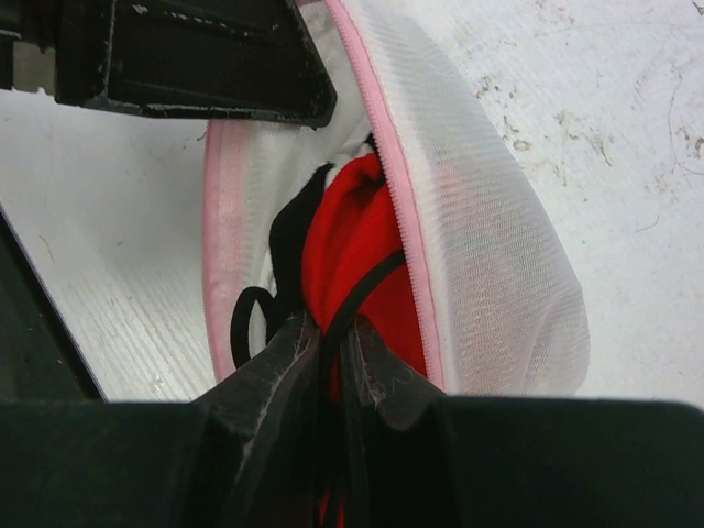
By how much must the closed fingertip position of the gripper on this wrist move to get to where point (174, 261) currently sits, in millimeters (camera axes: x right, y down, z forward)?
(-84, -19, 94)

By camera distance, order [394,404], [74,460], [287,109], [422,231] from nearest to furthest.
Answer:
[74,460]
[394,404]
[422,231]
[287,109]

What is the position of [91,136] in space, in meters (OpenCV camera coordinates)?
(-0.141, -0.069, 0.254)

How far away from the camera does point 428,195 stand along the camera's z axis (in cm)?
12.4

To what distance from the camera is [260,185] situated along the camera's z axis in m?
0.16

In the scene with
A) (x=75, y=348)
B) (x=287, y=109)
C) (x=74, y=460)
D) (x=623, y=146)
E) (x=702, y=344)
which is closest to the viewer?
(x=74, y=460)

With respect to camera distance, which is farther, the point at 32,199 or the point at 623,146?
the point at 623,146

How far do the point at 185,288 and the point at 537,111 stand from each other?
0.728 ft

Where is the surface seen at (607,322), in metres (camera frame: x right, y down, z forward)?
(0.136, 0.031, 0.256)

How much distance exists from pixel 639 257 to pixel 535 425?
276mm

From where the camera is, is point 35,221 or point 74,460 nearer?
point 74,460

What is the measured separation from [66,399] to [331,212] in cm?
17.5

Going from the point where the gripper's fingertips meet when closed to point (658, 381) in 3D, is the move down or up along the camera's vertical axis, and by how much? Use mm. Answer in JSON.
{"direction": "down", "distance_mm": 43}

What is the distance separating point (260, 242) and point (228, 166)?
0.03 metres

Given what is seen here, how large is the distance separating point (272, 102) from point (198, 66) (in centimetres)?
2.6

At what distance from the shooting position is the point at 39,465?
3.0 centimetres

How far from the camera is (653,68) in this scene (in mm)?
295

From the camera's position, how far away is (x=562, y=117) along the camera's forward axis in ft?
0.92

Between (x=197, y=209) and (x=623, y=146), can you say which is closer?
(x=197, y=209)

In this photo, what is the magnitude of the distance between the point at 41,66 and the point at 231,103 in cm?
5.2

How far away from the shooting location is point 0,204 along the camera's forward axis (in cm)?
24.2

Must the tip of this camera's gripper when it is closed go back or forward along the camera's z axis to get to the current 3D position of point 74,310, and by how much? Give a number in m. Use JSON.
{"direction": "forward", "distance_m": 0.085}

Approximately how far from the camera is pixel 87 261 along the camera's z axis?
240 millimetres

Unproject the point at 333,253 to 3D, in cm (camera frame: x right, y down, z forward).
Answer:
(-0.5, -0.3, 13.6)

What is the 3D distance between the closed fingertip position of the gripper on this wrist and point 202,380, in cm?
11.3

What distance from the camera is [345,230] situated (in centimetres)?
14.2

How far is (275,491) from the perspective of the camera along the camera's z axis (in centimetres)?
6.5
